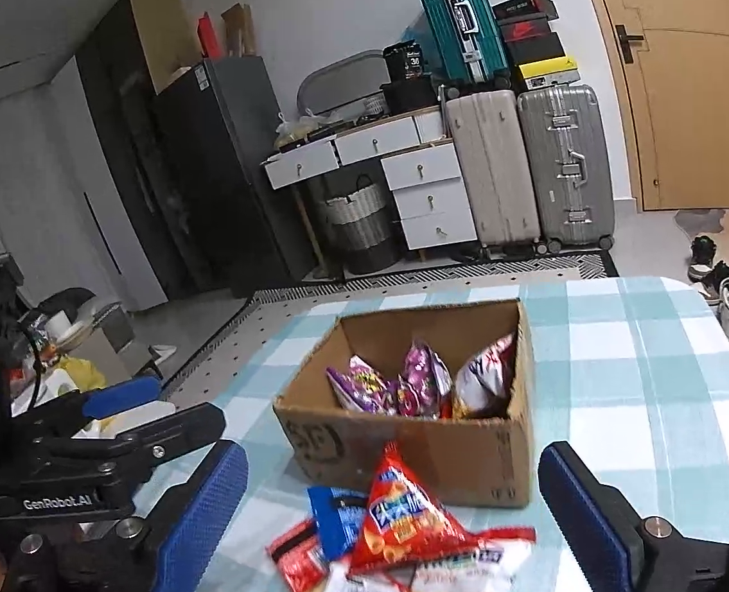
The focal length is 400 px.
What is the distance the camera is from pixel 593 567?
0.201 feet

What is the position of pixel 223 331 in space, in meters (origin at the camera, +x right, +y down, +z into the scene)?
(-0.794, 0.185, 2.107)

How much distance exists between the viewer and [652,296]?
42.8cm

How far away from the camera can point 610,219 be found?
4.833ft

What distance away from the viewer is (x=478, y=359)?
32.6cm

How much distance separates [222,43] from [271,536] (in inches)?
106.52

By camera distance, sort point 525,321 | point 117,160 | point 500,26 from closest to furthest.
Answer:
point 525,321 → point 500,26 → point 117,160

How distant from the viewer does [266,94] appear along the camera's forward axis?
213.8cm

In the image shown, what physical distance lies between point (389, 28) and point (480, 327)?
6.828 feet

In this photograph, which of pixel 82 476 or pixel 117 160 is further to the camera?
pixel 117 160

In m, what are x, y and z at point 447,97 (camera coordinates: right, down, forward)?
(0.350, -0.890, 1.567)

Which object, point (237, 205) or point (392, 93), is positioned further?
point (237, 205)

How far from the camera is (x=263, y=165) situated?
2083 millimetres

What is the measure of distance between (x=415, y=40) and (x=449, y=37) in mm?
173

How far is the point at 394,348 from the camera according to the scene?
41.7cm

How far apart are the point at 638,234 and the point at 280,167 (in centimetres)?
182.9

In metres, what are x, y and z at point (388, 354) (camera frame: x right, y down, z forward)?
(0.026, 0.064, 0.424)

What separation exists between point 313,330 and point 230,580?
0.443 meters

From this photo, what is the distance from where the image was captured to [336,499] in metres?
0.266

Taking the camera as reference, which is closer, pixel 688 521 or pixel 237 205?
pixel 688 521

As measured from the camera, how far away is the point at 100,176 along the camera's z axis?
244.2 centimetres

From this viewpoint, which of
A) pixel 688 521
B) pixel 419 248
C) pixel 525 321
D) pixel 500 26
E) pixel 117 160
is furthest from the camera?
pixel 117 160

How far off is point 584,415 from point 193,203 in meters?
2.474
